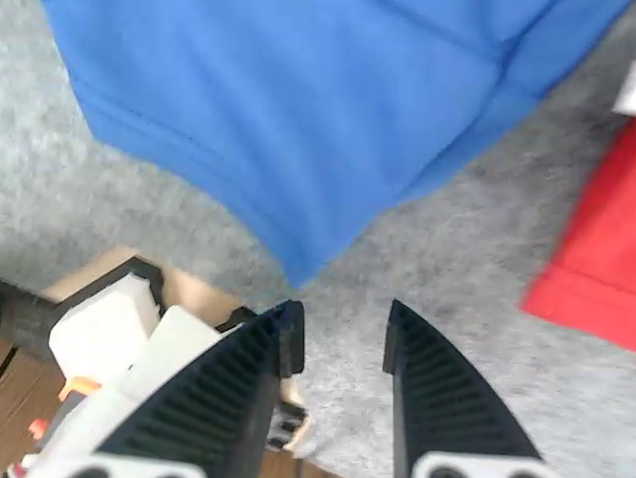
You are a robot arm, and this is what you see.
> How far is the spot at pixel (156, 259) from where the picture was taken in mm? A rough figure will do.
217 mm
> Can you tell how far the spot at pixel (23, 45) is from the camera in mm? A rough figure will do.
172 mm
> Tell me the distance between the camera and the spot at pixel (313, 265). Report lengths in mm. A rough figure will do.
203 mm
